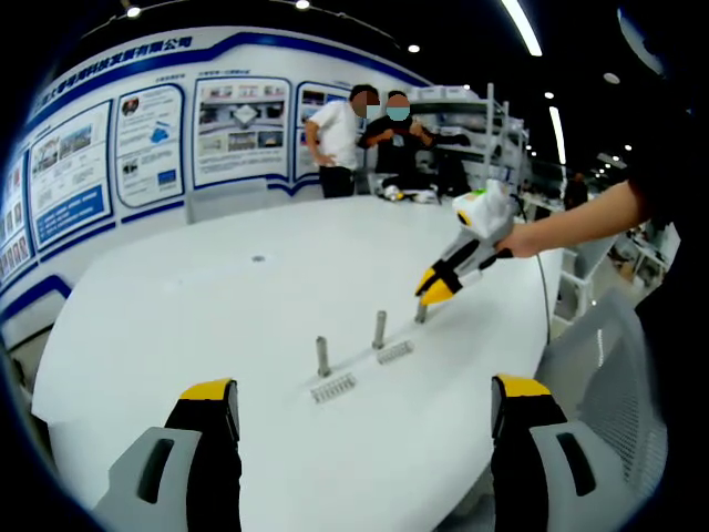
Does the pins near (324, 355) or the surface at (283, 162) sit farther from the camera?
The surface at (283, 162), it's more distant.
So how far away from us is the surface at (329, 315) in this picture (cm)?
It's roughly 38 cm from the lens.
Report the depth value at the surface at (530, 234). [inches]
I'd estimate 11 in.
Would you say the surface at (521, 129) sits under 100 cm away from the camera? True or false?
False
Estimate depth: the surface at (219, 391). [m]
The depth is 0.08 m.
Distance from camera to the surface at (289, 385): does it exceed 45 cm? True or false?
False
